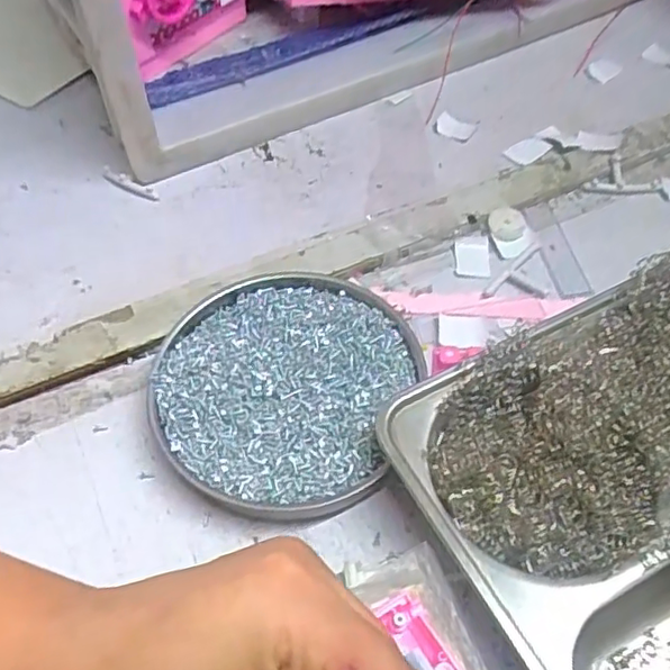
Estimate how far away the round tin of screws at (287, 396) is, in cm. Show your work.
Edge pixels: (148, 377), (426, 377)
True size: about 14.2 cm
Size in pixels = 426 - 148 = 278 px
Focal length: about 680 px
Distance from the camera = focal length * true size / size in pixels = 680 * 14.2 / 278 = 34.7 cm
